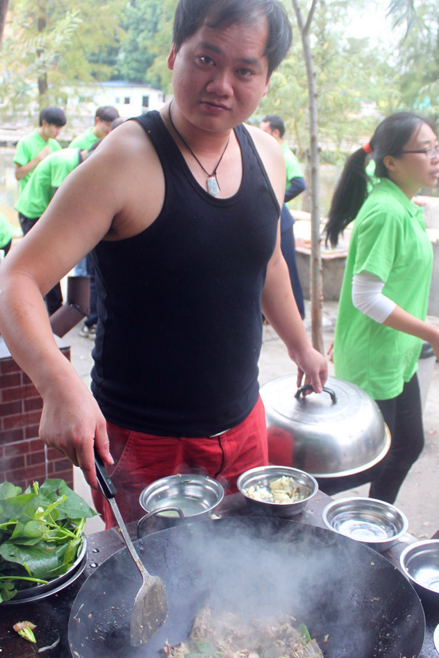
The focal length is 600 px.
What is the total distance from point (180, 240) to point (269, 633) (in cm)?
100

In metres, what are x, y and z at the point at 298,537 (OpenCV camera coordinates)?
(0.21, 0.55, 1.59)

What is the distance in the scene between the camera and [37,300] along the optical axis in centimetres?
141

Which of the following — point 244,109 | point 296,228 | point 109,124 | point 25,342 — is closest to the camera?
point 25,342

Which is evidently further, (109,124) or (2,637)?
(109,124)

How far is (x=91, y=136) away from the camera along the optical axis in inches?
261

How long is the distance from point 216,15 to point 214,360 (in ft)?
3.06

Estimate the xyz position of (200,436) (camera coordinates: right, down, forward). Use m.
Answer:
(-0.06, 0.33, 1.82)

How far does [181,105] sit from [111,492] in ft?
3.32

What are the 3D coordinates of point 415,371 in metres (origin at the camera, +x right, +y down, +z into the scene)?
(1.00, 0.22, 3.07)

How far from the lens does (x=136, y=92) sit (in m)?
29.4

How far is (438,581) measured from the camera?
5.15 ft

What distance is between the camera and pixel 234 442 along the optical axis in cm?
191

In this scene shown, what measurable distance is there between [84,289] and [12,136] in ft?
38.8

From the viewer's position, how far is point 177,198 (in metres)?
1.61

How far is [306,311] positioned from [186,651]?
666cm

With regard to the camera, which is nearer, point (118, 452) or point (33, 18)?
point (118, 452)

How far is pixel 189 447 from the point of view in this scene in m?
1.84

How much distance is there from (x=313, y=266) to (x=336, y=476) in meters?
1.90

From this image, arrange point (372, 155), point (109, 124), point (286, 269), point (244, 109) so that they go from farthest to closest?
point (109, 124) > point (372, 155) > point (286, 269) > point (244, 109)

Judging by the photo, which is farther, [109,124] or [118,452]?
[109,124]

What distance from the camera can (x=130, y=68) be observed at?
24.5 meters

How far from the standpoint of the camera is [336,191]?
126 inches
